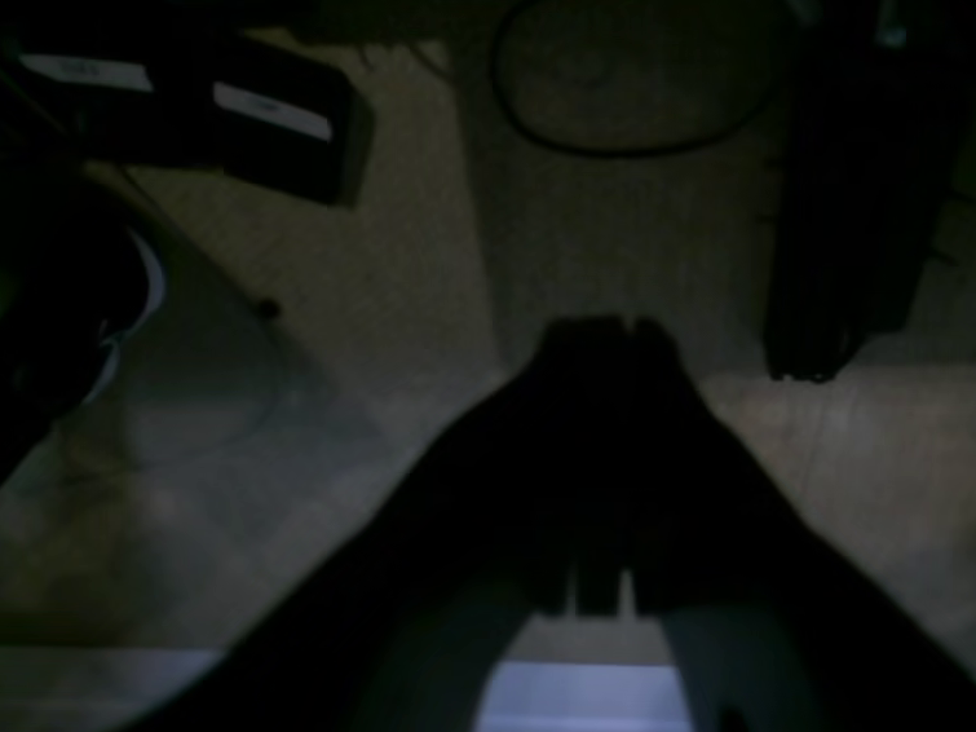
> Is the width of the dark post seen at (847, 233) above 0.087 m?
Yep
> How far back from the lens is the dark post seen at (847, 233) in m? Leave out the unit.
0.550
